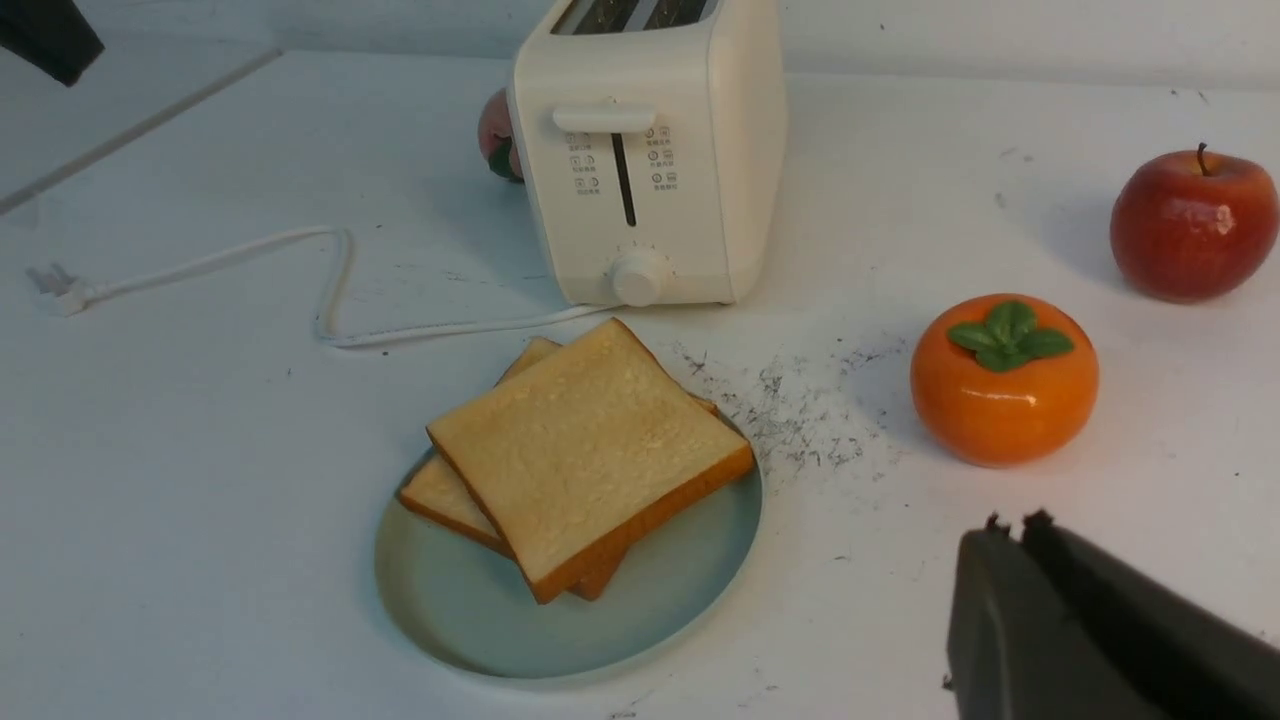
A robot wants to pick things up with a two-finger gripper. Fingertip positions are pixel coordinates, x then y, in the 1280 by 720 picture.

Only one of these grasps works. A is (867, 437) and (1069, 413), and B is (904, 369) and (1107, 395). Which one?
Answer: B

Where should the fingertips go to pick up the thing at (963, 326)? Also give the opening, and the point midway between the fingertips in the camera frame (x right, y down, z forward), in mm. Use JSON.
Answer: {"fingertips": [[901, 379], [1106, 398]], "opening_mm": 90, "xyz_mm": [160, 6, 428]}

